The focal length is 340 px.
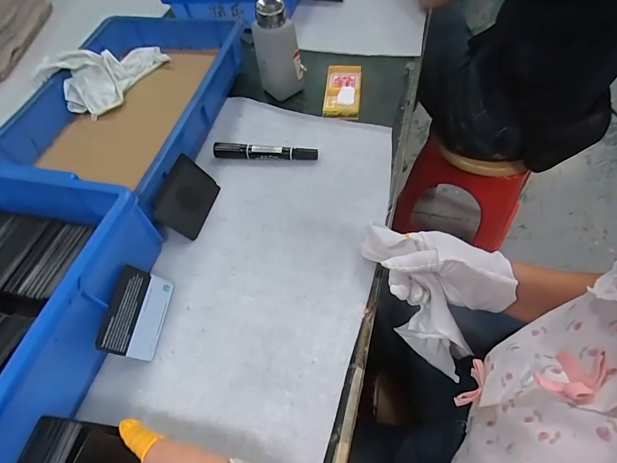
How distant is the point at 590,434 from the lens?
0.545 feet

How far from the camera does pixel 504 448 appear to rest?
0.698ft

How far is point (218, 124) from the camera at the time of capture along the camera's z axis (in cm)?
53.0

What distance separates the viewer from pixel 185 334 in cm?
36.0

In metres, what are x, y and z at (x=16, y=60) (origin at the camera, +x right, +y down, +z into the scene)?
(-0.507, -0.294, 0.647)

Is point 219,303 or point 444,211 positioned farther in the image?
point 444,211

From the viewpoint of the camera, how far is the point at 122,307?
1.138 feet

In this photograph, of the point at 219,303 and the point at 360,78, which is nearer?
the point at 219,303

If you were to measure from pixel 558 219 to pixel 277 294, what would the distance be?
4.081 ft

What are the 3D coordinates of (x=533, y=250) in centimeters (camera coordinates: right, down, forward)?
(78.1, 6.7, 114.9)

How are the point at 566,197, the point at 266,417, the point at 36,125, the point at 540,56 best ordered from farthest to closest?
the point at 566,197 → the point at 540,56 → the point at 36,125 → the point at 266,417

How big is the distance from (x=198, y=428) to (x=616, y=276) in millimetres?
368

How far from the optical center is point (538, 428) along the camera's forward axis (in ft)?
0.63

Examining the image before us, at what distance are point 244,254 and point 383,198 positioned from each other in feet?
0.62

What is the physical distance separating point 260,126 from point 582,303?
1.489 ft

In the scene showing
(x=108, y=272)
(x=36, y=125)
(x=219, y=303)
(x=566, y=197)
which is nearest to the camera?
(x=108, y=272)

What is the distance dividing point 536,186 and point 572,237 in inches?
9.23

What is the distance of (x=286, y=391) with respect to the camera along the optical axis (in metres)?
0.32

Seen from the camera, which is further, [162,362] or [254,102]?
[254,102]

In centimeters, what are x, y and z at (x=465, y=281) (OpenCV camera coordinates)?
(15.5, 5.0, 32.8)

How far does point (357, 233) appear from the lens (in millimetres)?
412

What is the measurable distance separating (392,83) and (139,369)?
0.55 meters

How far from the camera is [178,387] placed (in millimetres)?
330
